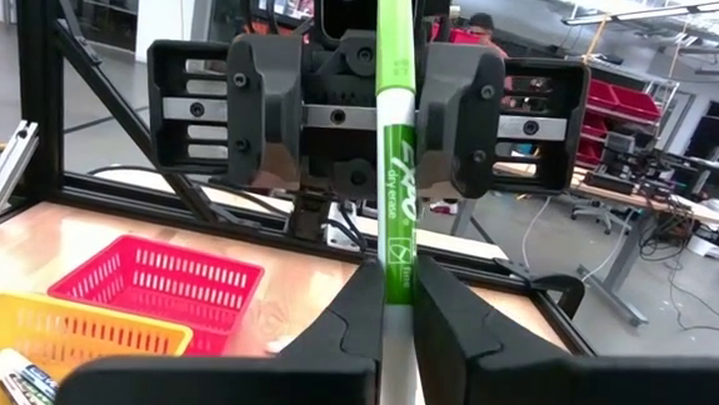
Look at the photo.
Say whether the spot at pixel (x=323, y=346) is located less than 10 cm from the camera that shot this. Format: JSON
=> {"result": true}
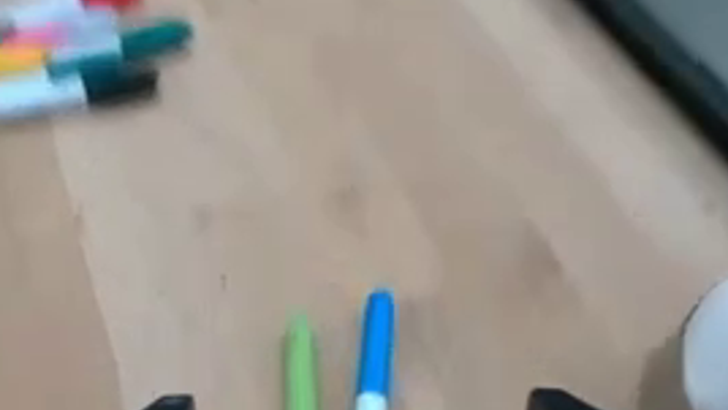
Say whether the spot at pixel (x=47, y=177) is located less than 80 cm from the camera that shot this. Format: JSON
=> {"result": true}
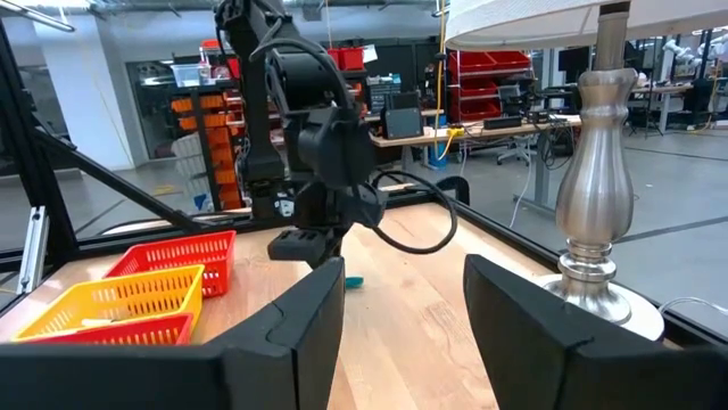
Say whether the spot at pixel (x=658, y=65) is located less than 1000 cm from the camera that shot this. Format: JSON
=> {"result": true}
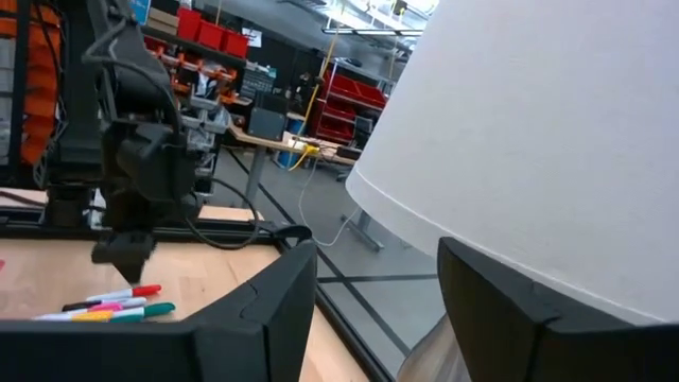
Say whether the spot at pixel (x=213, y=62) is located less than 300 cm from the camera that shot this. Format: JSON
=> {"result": true}
